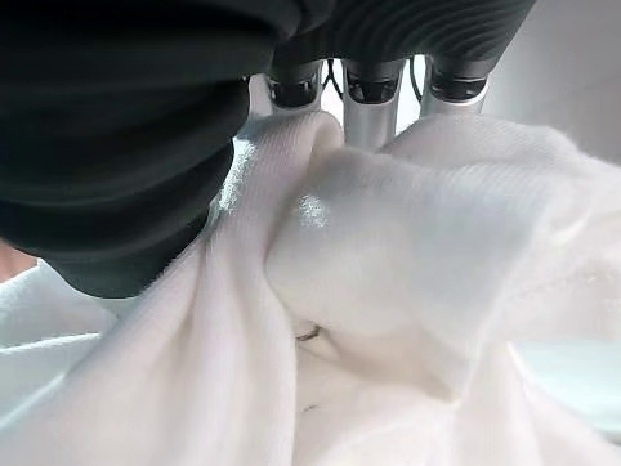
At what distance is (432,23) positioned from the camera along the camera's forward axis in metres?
0.077

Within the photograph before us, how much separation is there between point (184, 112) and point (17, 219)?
0.037 meters

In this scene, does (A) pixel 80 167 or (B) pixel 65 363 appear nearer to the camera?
(A) pixel 80 167

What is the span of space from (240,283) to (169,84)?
0.035m

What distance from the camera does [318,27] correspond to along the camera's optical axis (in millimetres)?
74

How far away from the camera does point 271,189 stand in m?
0.076

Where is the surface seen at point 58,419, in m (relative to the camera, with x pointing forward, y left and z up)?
(0.074, 0.046, -0.034)

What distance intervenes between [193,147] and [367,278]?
0.127 feet

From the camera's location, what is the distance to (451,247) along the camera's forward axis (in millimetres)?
76

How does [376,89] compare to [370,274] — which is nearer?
[370,274]

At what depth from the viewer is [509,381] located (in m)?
0.108

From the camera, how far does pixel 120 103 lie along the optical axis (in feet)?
0.206

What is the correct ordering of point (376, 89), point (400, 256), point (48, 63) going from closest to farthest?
point (48, 63) < point (400, 256) < point (376, 89)

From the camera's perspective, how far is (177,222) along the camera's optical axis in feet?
0.248

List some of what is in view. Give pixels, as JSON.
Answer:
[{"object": "cloth", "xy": [416, 314]}]

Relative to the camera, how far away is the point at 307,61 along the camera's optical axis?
87 millimetres

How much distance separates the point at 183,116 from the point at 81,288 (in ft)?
0.153

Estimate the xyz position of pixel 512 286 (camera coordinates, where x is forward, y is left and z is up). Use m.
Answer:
(0.082, -0.041, -0.011)
